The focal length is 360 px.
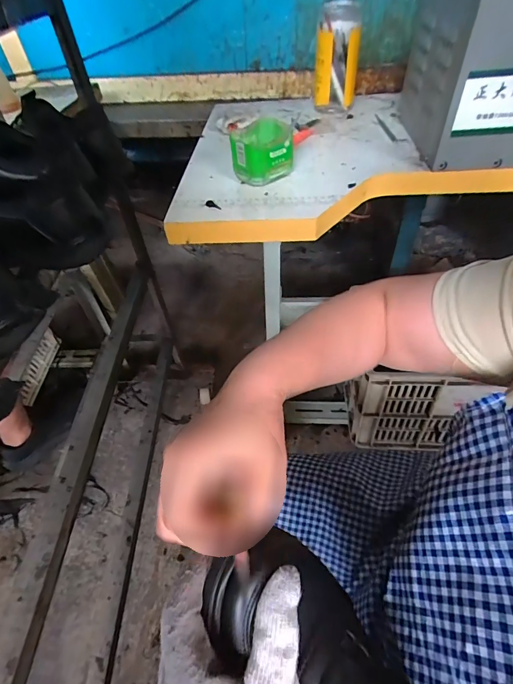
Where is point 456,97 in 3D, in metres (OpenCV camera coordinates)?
(0.265, -0.324, 0.477)

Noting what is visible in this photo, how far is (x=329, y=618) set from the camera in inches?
9.80

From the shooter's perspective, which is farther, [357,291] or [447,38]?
[447,38]

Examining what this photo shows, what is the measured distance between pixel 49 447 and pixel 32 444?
0.045 metres

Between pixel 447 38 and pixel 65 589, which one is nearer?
pixel 447 38

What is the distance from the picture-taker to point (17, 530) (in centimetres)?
96.3

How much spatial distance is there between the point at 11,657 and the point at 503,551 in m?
0.468

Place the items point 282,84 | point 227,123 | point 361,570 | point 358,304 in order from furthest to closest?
point 282,84 > point 227,123 > point 361,570 > point 358,304

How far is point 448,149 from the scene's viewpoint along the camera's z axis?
1.749 ft

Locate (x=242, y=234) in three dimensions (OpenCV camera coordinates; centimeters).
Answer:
(-2.1, -16.1, 53.7)

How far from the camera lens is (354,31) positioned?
74.5cm

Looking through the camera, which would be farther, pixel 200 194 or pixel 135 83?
pixel 135 83

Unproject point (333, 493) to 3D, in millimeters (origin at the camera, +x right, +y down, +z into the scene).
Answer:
(104, 206, 486)

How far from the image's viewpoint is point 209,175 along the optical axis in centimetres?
63.2

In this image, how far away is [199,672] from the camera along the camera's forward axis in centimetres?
19.3

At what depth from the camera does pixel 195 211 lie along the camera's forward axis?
1.817 ft

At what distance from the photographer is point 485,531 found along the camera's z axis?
9.06 inches

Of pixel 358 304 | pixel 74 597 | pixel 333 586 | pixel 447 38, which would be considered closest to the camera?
pixel 333 586

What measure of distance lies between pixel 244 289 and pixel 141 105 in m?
0.757

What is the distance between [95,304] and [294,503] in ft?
2.478

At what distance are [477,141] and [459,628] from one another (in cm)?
59.2

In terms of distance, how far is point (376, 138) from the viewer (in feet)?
2.196

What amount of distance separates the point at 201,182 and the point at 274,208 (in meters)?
0.152
